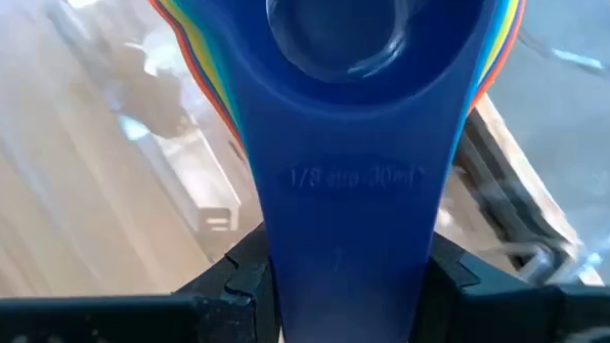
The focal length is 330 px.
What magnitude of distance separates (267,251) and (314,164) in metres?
0.03

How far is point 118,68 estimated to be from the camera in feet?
0.63

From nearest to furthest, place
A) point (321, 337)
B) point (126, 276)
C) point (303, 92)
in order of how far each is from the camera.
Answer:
point (303, 92) < point (321, 337) < point (126, 276)

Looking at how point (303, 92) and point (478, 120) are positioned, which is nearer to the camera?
point (303, 92)

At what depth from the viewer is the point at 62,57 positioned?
18.9 cm

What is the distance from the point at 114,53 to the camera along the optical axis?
19.2 centimetres

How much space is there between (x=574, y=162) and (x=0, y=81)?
13.76 inches

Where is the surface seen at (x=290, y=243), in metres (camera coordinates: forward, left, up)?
(0.069, 0.003, -0.015)

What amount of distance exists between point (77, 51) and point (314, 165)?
0.650 ft

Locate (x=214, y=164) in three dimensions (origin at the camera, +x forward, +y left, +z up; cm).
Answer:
(19.2, 5.2, 0.4)

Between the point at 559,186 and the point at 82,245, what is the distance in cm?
28.7

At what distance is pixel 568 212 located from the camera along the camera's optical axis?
20.6 centimetres

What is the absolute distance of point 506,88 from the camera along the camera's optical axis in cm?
20.9

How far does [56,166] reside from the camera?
18.4cm

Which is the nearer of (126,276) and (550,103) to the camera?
(126,276)

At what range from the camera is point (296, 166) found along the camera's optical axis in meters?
0.06

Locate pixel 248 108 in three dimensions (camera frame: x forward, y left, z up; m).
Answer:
(0.060, 0.010, 0.011)

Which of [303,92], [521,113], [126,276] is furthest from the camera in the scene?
[521,113]

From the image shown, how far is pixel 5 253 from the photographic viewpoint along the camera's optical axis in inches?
7.02

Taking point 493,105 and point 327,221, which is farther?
point 493,105

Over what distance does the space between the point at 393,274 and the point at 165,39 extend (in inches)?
7.46

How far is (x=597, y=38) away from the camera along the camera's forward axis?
220 mm

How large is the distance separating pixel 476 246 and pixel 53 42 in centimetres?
27.8
